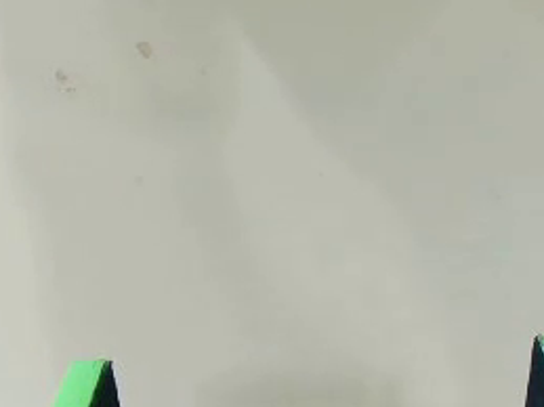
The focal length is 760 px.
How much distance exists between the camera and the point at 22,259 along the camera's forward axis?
45.6 cm

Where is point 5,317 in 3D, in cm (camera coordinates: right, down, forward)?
(-16.5, 7.4, 45.3)

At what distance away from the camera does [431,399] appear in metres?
0.398

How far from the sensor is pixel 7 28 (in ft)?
1.595

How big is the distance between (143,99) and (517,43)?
0.744ft

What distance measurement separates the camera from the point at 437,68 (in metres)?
0.426

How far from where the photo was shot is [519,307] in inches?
15.59

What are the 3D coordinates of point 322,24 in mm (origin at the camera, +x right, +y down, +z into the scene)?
(31, -106, 443)

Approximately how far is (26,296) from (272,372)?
0.159 meters

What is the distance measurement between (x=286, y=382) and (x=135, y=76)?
20.6 cm

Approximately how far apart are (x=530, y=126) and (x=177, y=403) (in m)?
0.253

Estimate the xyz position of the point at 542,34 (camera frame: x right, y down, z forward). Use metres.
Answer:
(0.159, -0.095, 0.416)

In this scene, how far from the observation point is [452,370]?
398mm

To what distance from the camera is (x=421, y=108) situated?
0.424 metres

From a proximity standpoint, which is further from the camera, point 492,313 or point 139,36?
point 139,36

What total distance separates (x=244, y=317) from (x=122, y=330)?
7.4 cm

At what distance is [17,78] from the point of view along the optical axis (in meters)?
0.478

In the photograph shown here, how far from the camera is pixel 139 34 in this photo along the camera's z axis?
18.32 inches

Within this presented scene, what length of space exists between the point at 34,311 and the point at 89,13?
19.5 centimetres
